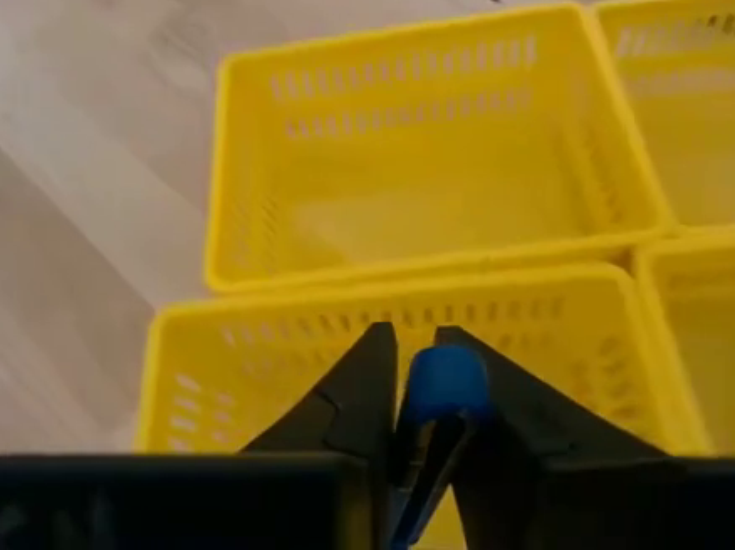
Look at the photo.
Q: i wonder if the yellow compartmented bin at [428, 150] is wider than 99 mm
(Y/N)
A: Y
Q: Find the depth of the yellow compartmented bin at [428, 150].
A: About 271 mm
